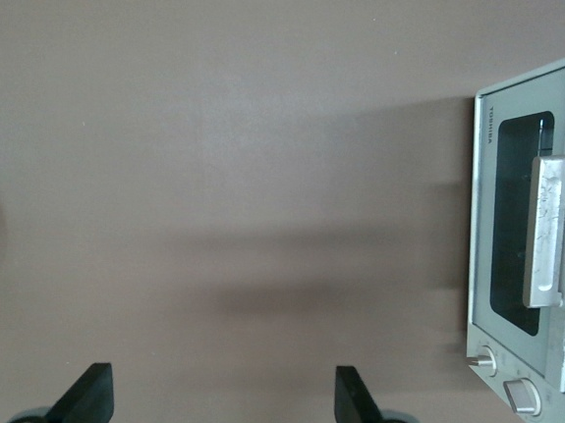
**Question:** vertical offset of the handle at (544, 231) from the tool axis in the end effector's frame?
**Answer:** Up 3.5cm

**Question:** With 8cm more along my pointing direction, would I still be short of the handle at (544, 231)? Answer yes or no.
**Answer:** Yes

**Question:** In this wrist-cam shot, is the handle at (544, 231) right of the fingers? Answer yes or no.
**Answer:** Yes

